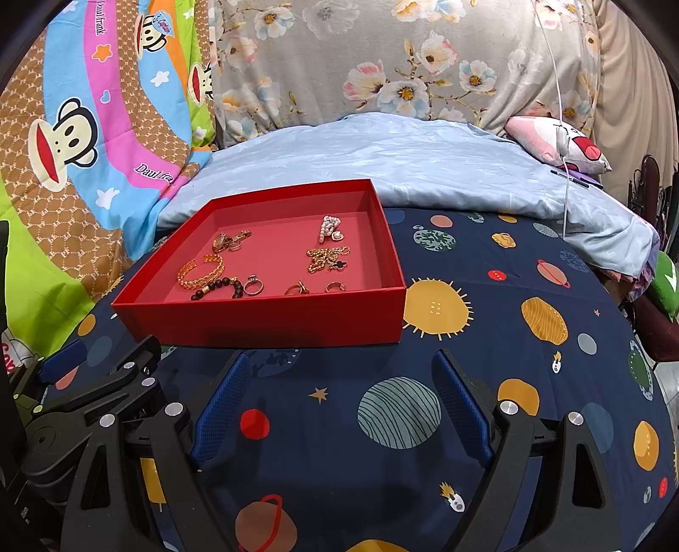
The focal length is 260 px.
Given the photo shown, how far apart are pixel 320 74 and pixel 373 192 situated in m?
0.91

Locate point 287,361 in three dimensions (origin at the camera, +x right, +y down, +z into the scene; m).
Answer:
(-0.037, 0.053, 0.175)

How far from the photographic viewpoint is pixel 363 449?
0.12 metres

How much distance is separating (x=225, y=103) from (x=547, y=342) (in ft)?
4.22

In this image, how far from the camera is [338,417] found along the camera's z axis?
14.2cm

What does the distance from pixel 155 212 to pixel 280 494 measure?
483 millimetres

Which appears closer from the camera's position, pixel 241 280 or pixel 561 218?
pixel 241 280

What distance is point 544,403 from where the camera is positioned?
124mm

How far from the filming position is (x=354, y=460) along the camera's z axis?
4.74 inches

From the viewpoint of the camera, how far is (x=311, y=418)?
14.2cm

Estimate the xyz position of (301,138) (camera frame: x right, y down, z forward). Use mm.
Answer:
(-143, -526, 828)

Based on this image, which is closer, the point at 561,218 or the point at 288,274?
the point at 288,274

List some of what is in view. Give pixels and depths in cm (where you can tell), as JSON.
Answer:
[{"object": "silver ring", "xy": [253, 285]}, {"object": "gold chain", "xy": [329, 258]}, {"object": "gold cuff bracelet", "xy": [199, 269]}, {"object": "shallow red box", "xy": [263, 320], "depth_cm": 16.4}, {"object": "white cable", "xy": [562, 126]}, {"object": "dark bead bracelet", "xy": [218, 288]}]

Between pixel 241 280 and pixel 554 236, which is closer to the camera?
pixel 241 280

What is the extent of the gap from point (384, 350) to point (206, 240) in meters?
0.29

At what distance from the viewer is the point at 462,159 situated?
1.712 ft

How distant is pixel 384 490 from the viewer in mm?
105

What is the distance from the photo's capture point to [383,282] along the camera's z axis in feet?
0.75
